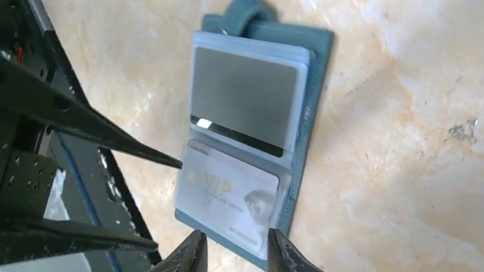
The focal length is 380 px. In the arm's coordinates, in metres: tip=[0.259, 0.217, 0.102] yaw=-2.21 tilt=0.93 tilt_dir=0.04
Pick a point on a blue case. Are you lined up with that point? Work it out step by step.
Blue case: pixel (248, 21)
Going straight down, the gripper lands at: (343, 198)
Error right in the image ≈ -0.062 m
Error up in the image ≈ 0.102 m
Image right, in the arm's axes = (cos(yaw), sin(yaw)) = (cos(-2.21), sin(-2.21)) = (-0.597, -0.803)
Image up, in the arm's axes = (-sin(yaw), cos(yaw)) = (0.803, -0.597)
Move = error right × image right + error up × image up = -0.062 × (-0.597, -0.803) + 0.102 × (0.803, -0.597) = (0.119, -0.011) m
Target = tip + move = (0.259, 0.217) + (0.119, -0.011) = (0.378, 0.206) m
Length of the move = √(0.119² + (-0.011)²) = 0.120 m
Lined up (within 0.02 m)? 0.120 ≥ 0.02, so no
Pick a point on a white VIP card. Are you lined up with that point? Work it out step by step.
White VIP card: pixel (227, 191)
Going straight down, the gripper lands at: (343, 198)
Error right in the image ≈ -0.082 m
Error up in the image ≈ -0.006 m
Image right, in the arm's axes = (cos(yaw), sin(yaw)) = (cos(-2.21), sin(-2.21)) = (-0.597, -0.803)
Image up, in the arm's axes = (-sin(yaw), cos(yaw)) = (0.803, -0.597)
Move = error right × image right + error up × image up = -0.082 × (-0.597, -0.803) + (-0.006) × (0.803, -0.597) = (0.044, 0.069) m
Target = tip + move = (0.259, 0.217) + (0.044, 0.069) = (0.303, 0.286) m
Length of the move = √(0.044² + 0.069²) = 0.082 m
Lined up (within 0.02 m)? 0.082 ≥ 0.02, so no
